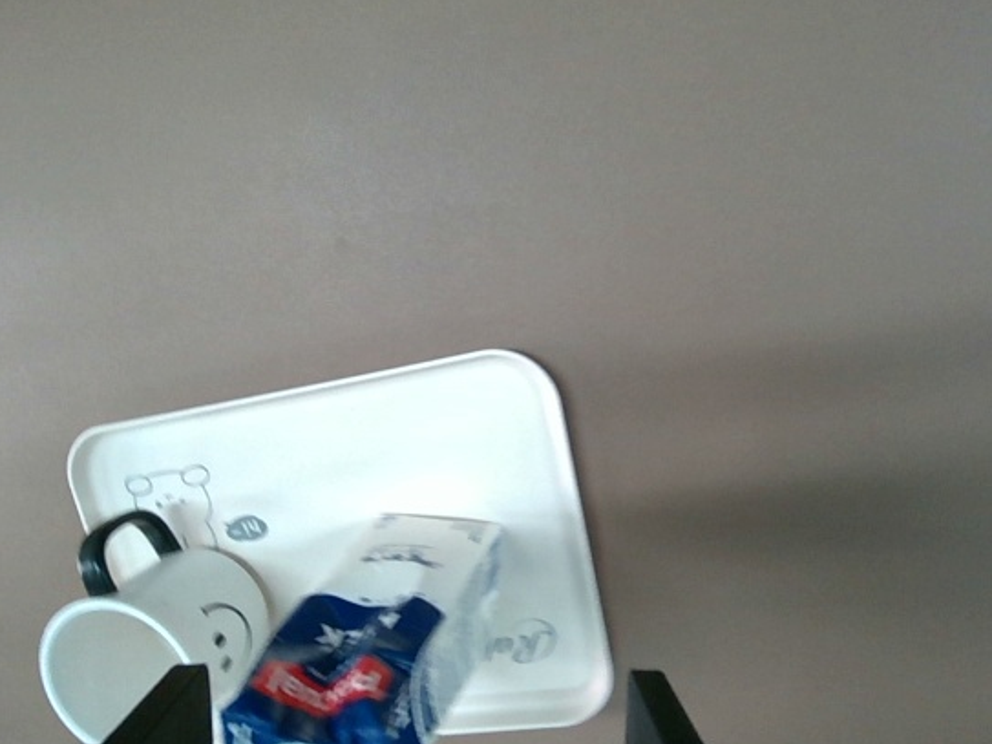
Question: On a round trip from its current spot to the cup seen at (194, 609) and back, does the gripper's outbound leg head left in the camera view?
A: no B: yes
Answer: B

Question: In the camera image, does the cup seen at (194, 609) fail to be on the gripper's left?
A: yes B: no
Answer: B

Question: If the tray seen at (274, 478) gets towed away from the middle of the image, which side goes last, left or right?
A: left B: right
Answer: B

